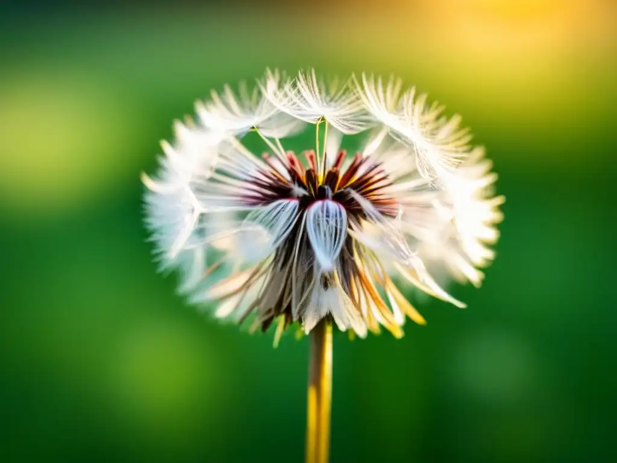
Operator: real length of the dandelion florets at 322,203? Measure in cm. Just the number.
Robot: 4.5
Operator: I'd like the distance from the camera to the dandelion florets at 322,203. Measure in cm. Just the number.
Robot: 10.2
